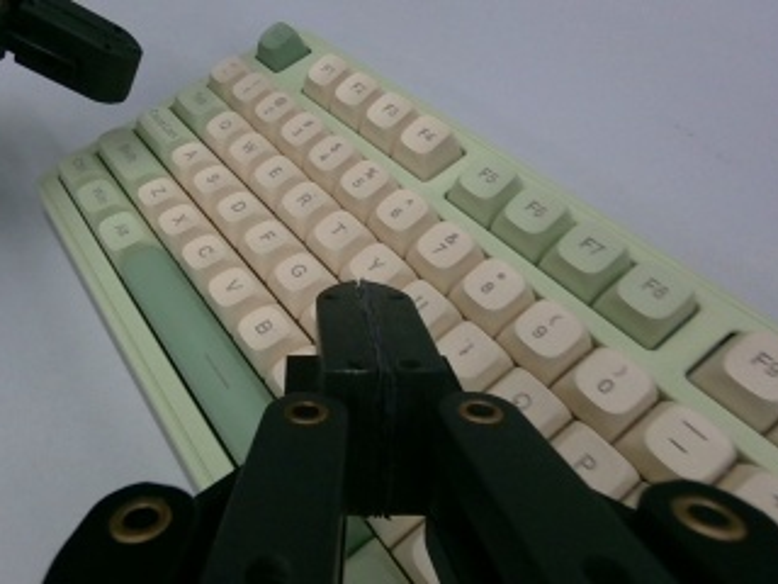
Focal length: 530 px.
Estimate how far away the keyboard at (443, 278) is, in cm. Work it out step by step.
Physical size ≈ 22.5 cm
Endpoints: (58, 236), (759, 314)
Size in the image = √((759 - 58)² + (314 - 236)²) = 705 px
Distance from the camera = focal length · physical size / size in the image = 530 · 22.5 / 705 = 16.9 cm
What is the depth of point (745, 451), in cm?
11.6
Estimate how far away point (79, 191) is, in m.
0.205
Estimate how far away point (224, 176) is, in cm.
19.5
